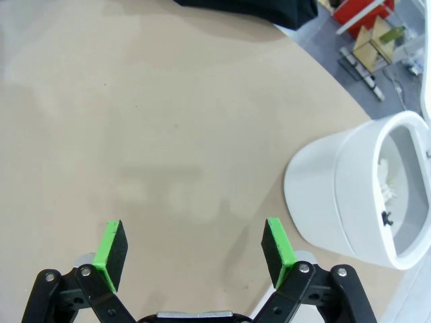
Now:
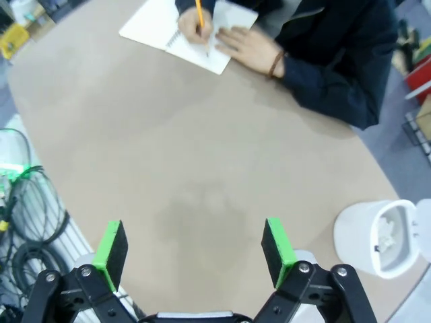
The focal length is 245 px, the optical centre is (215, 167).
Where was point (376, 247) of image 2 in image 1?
[385, 215]
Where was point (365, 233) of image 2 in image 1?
[357, 191]
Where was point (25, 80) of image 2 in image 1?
out of view
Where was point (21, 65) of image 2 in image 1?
out of view
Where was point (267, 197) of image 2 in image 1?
[144, 162]
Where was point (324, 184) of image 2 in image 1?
[249, 118]
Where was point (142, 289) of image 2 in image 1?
out of view
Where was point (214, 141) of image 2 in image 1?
[45, 90]
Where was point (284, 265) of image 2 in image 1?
on the gripper
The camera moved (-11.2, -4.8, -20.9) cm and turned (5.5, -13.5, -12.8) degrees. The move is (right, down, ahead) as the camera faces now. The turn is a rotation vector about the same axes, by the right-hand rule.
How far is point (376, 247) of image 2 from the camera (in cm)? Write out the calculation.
Same point in image 1: (385, 215)
Lens distortion: too large to triangulate
Depth by eye ~ 32.5 cm
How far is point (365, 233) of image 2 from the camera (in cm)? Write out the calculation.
Same point in image 1: (357, 191)
Lens distortion: too large to triangulate
Depth by eye ~ 34.1 cm
